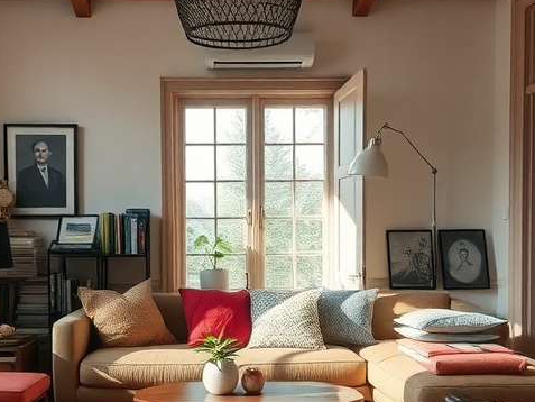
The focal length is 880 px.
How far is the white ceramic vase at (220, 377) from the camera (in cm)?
414.1
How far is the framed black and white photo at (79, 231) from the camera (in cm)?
640.6
